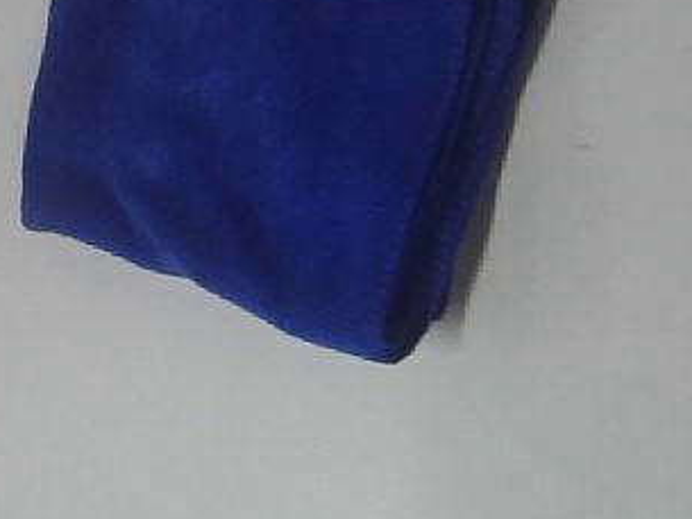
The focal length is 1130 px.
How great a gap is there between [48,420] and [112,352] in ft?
0.137

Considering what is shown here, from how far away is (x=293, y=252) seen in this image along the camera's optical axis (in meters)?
0.368

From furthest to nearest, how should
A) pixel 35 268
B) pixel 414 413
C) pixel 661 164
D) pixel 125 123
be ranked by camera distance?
pixel 35 268 → pixel 125 123 → pixel 414 413 → pixel 661 164

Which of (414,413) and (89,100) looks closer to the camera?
(414,413)

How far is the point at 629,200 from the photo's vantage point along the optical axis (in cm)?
34.7

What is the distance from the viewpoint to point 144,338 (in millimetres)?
431

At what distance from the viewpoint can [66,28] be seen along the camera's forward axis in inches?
17.00

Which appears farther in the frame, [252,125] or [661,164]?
[252,125]

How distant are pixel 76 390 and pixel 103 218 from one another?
0.073m

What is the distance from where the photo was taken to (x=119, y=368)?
436mm

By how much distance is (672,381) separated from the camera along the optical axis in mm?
337

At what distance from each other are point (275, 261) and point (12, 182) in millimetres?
146

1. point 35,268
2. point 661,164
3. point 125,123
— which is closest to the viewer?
point 661,164

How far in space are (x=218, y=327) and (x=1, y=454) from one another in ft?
0.383

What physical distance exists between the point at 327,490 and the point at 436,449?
4.4 centimetres

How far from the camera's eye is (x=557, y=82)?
360 mm

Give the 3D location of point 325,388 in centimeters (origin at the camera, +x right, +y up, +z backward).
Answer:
(-0.7, -4.5, -39.3)

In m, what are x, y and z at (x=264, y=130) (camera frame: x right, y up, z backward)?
(-0.027, 0.042, -0.378)

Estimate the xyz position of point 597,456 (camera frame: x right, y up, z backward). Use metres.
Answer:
(0.078, -0.061, -0.347)

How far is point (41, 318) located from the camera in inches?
17.87

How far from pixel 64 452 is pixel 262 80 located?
17.1cm

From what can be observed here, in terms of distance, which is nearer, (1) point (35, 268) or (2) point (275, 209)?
(2) point (275, 209)

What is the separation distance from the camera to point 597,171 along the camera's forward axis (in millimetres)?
352
